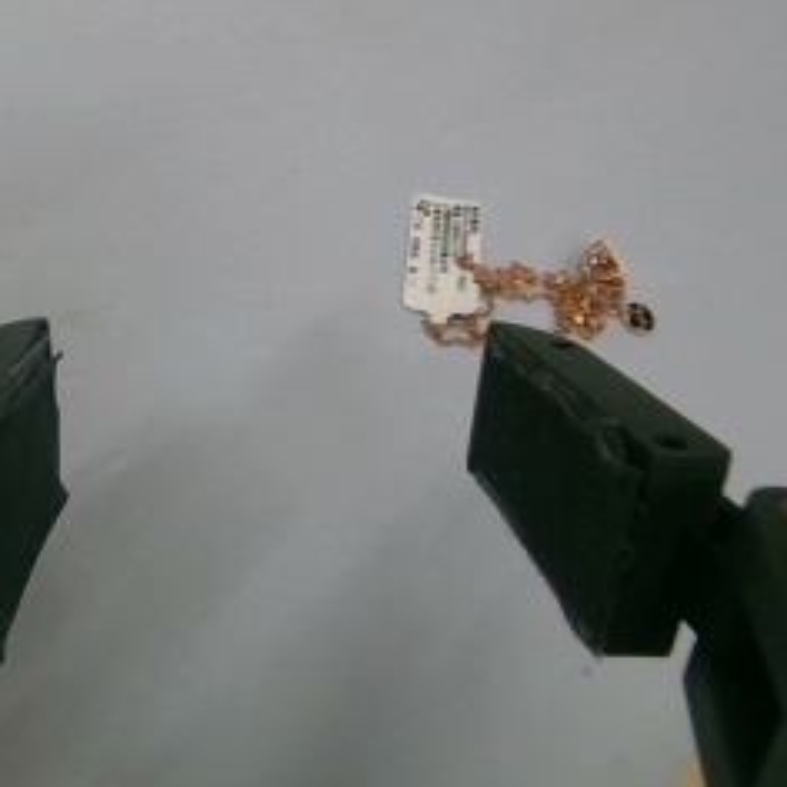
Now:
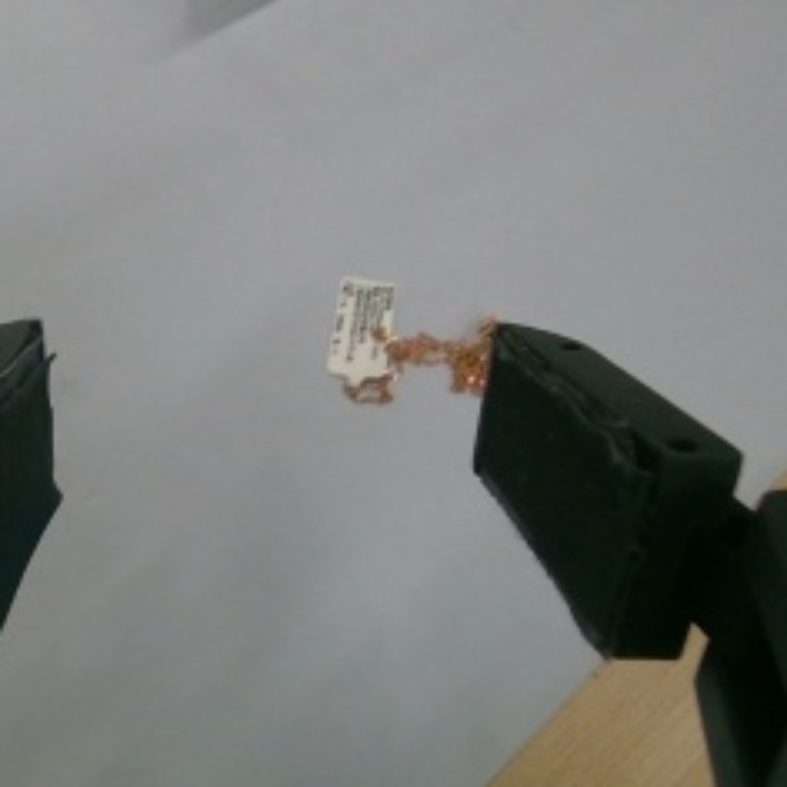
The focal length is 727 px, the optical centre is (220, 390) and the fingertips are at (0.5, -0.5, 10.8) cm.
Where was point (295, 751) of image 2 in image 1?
out of view
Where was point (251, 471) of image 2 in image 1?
[312, 430]
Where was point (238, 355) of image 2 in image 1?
[290, 284]
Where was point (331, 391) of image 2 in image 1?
[409, 330]
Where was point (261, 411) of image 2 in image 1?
[322, 354]
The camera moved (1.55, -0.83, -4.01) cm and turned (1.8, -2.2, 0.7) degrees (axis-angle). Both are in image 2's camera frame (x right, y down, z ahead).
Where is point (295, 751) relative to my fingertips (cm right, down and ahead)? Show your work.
In image 1: out of view, so can't triangulate
Depth ≈ 15.4 cm
Right of the camera = (x − centre x) × depth ÷ focal length = (295 − 220) × 15.4 ÷ 727 = 1.6 cm
Down from the camera = (y − centre y) × depth ÷ focal length = (751 − 390) × 15.4 ÷ 727 = 7.6 cm
Offset = (right, down, depth) − fingertips = (1.6, 7.6, 15.4) − (0.5, -0.5, 10.8) = (1.1, 8.1, 4.6) cm
Is that point where the fingertips would close? no
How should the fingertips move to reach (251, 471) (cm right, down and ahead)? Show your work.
In image 1: (312, 430)
Lens distortion: small
Corrected for the turn = (312, 430) rotated by (-1.8, 2.2, -0.7) degrees = (341, 452)
Shift in x = 341 − 251 = 90 px
Pixels from centre = 341 − 220 = 121 px
Depth = (focal length × move right − pixels from centre × move ahead) ÷ shift = (727 × 1.55 − 121 × (-4.01)) ÷ 90 = (1126.85 − (-485.21)) ÷ 90 = 1612.06 ÷ 90 = 17.9 cm
Right of the camera = (x − centre x) × depth ÷ focal length = (251 − 220) × 17.9 ÷ 727 = 0.8 cm
Down from the camera = (y − centre y) × depth ÷ focal length = (471 − 390) × 17.9 ÷ 727 = 2.0 cm
Offset = (right, down, depth) − fingertips = (0.8, 2.0, 17.9) − (0.5, -0.5, 10.8) = (0.3, 2.5, 7.1) cm
Is that point where the fingertips would close? no
